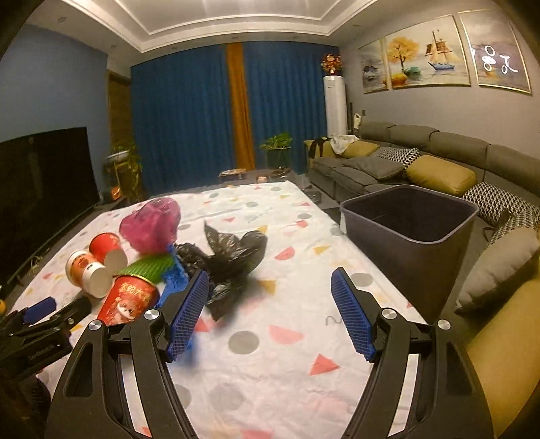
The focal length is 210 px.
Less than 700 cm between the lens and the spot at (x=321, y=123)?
Yes

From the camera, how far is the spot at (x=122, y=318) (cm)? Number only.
16.0

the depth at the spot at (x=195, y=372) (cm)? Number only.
15.5

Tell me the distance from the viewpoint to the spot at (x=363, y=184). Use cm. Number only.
154.9

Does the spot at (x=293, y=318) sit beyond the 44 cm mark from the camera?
No

